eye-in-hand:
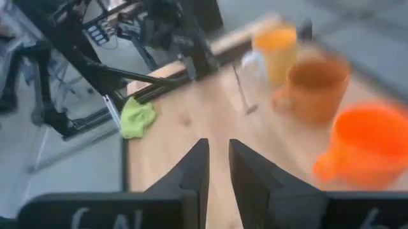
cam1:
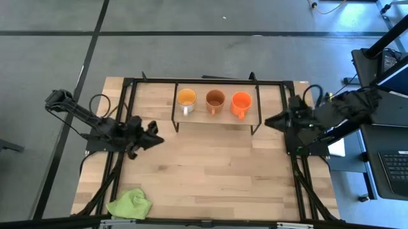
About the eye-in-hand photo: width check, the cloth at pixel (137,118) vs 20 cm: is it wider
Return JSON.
{"answer": false}
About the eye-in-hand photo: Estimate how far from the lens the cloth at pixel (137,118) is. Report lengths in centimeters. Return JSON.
{"answer_cm": 73.1}
